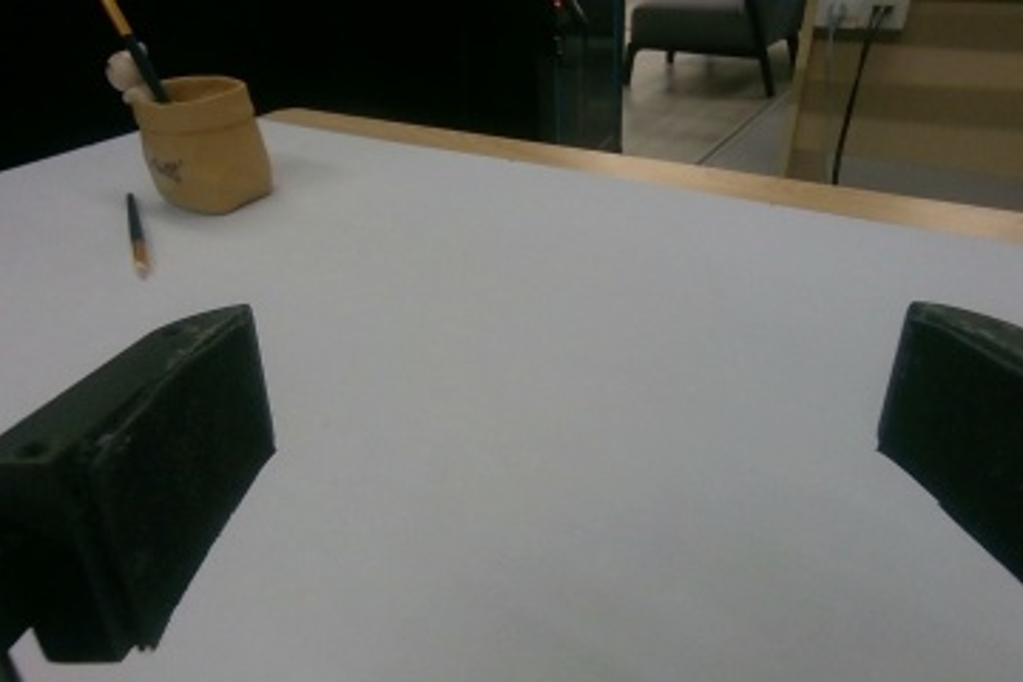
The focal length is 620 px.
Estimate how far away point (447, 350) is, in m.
0.287
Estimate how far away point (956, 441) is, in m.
0.076
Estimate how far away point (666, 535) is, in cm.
19.7
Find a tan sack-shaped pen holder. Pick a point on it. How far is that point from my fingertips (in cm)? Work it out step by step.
Where the fingertips would meet: pixel (579, 376), depth: about 11.2 cm
Tan sack-shaped pen holder: pixel (203, 140), depth: about 40.4 cm
Ahead = object depth - fingertip depth = 40.4 - 11.2 = 29.2 cm
Right of the fingertips: about -22.4 cm
Down from the fingertips: about -13.8 cm
Straight-line distance = sqrt(ahead^2 + right^2 + down^2) = sqrt(29.2^2 + (-22.4)^2 + (-13.8)^2) = 39.3 cm
